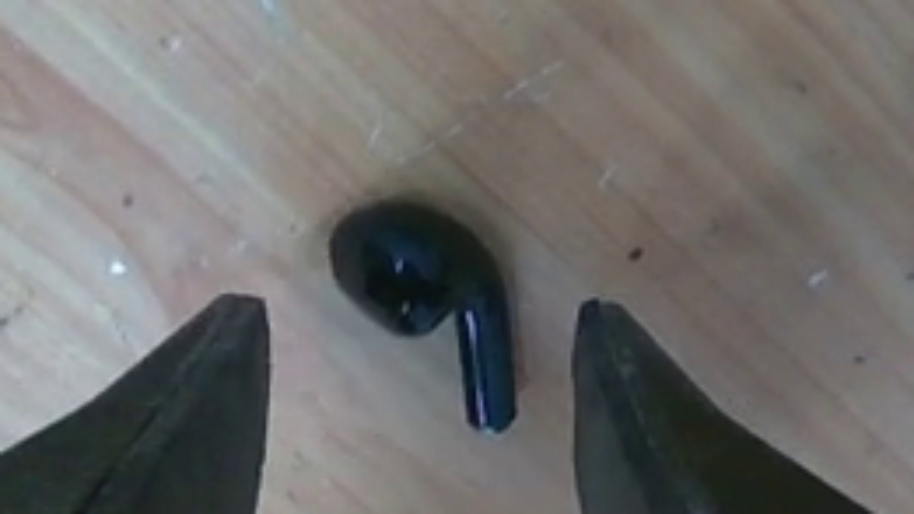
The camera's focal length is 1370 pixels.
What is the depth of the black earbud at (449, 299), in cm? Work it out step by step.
Real span ≈ 1.2 cm
Opposite edges: (413, 334), (492, 259)
Span in pixels = √((492 - 413)² + (334 - 259)²) = 109 px
Depth = focal length × real span / span in pixels = 1370 × 1.2 / 109 = 15.1 cm
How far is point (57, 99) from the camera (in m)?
0.153
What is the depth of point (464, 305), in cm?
15.5
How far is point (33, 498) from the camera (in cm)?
9.1
